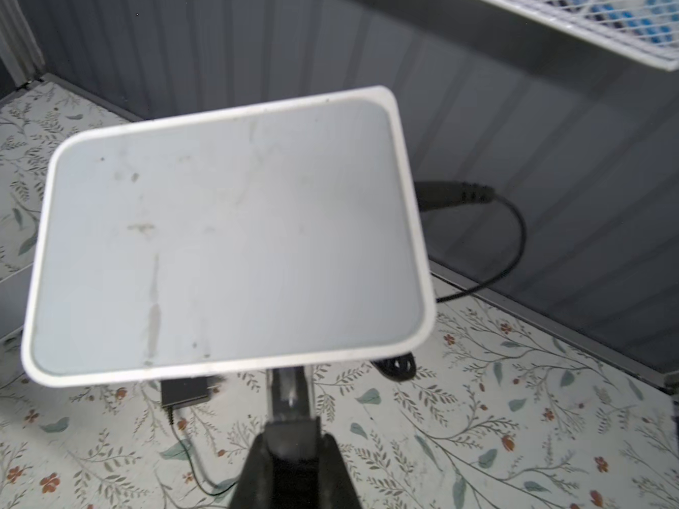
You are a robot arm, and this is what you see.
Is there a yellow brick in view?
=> no
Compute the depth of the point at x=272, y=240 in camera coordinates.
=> 3.5 in
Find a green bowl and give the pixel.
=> not in the image
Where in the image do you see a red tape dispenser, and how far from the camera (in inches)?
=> not in this picture
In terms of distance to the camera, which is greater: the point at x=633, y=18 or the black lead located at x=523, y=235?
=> the black lead located at x=523, y=235
